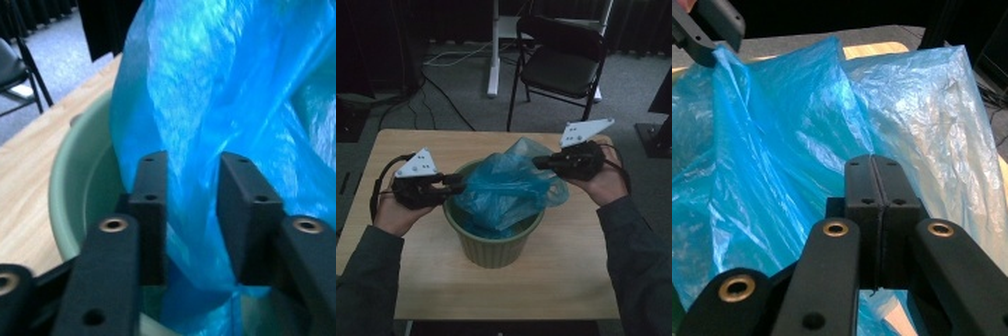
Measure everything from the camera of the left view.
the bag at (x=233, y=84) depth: 13.8 centimeters
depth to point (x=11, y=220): 38.6 centimeters
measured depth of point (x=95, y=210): 19.9 centimeters
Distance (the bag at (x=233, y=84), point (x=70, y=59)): 205.4 centimeters
